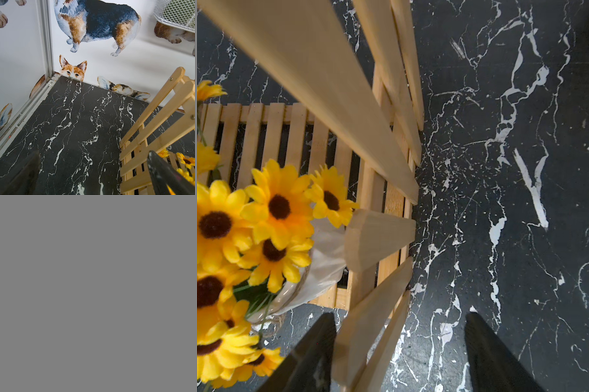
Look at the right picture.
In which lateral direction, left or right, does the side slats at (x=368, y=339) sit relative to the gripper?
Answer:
Left.
